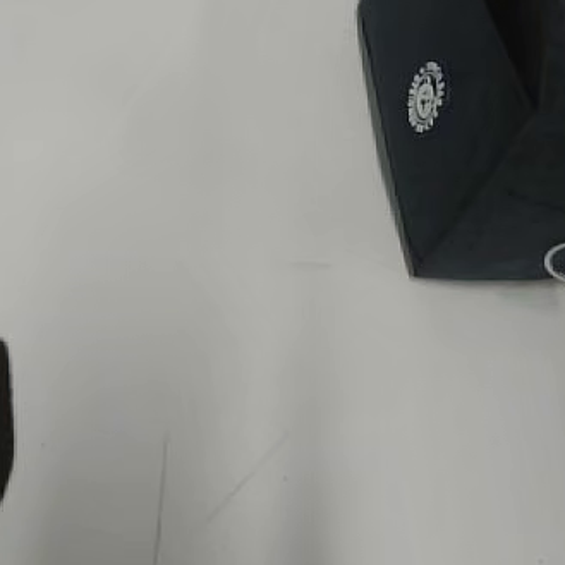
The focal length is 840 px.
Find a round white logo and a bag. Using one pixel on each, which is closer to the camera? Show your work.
Round white logo: at (428, 86), depth: about 40.7 cm
Bag: at (557, 12), depth: about 30.6 cm
Depths: 30.6 < 40.7
Closer: bag
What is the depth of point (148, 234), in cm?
44.0
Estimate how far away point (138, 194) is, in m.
0.455
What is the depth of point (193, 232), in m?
0.441
